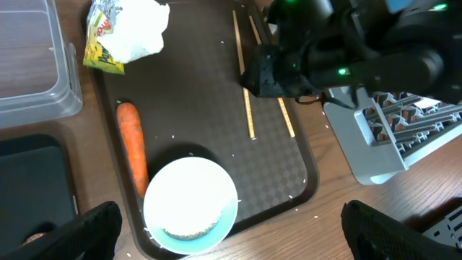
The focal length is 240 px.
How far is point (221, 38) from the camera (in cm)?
41.7
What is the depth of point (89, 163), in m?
0.320
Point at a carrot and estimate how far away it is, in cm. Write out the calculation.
Pixel: (128, 121)
Edges: (126, 152), (143, 148)
Apparent span = √((143 − 126)² + (152 − 148)²) = 17 px
True span ≈ 2.3 cm
Depth = focal length × true span ÷ apparent span = 240 × 2.3 ÷ 17 = 32.5 cm
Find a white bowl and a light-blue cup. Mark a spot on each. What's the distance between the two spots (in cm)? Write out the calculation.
White bowl: at (193, 180), depth ≈ 33.0 cm
Light-blue cup: at (193, 246), depth ≈ 30.1 cm
Gap across the image ≈ 7.9 cm
Depth gap = 33.0 − 30.1 = 2.9 cm
Total distance = √(gap across the image² + depth gap²) = √(7.9² + 2.9²) = 8.4 cm
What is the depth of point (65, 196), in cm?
29.9
